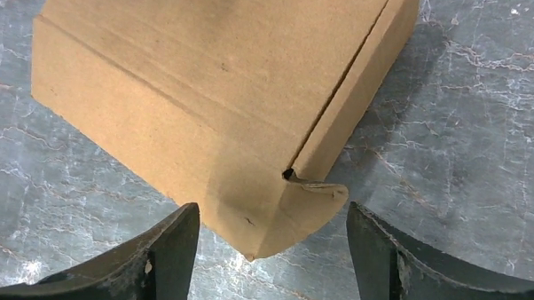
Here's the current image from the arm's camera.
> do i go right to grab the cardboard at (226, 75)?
No
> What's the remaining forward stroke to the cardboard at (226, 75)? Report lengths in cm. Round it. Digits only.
5
